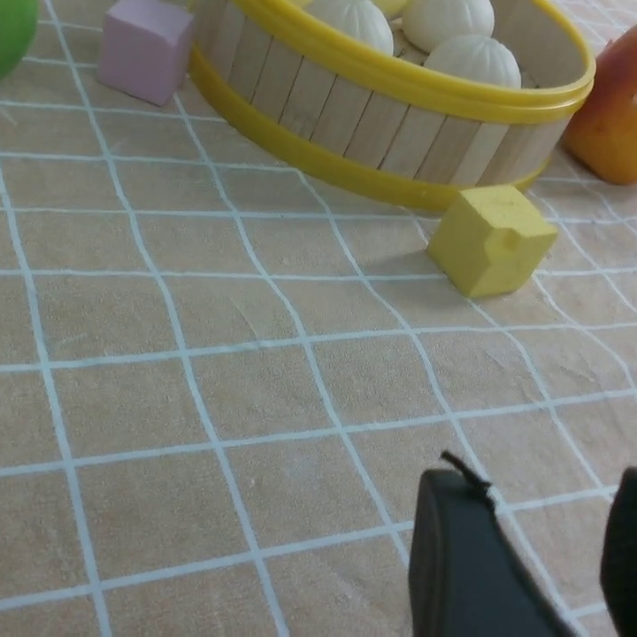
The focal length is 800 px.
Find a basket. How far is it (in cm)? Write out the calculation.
Pixel: (408, 134)
Opposite edges: (212, 106), (579, 106)
Apparent span = 579 - 212 = 367 px
Physical span: about 17.7 cm
Distance = focal length * physical span / apparent span = 800 * 17.7 / 367 = 38.6 cm
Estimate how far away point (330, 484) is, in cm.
25.9
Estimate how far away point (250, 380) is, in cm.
28.1
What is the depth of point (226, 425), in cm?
26.4
